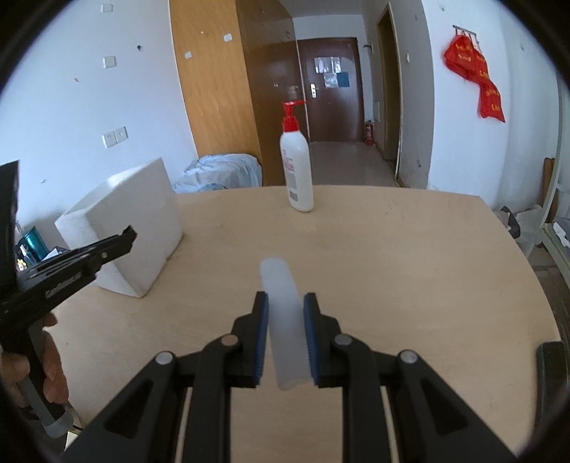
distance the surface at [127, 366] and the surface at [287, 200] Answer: About 41.3 cm.
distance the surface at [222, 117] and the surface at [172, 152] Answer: About 47.4 cm.
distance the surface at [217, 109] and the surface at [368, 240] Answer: About 163.7 cm.
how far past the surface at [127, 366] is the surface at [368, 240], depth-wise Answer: About 13.0 cm.
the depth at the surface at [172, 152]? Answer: About 138.8 cm.
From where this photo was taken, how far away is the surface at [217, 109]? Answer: About 141.0 cm.
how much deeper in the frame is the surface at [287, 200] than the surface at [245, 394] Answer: About 28.3 cm.
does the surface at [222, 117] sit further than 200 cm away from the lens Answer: No.
